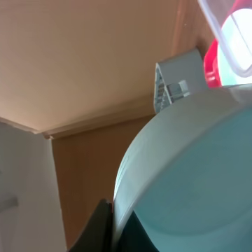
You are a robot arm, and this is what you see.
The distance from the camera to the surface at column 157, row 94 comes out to 85cm.
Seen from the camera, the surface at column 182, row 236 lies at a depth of 14cm.
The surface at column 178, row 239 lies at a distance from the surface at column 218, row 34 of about 16cm.
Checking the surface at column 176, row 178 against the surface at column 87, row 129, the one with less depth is the surface at column 176, row 178.
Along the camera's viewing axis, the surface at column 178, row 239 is 14cm out.
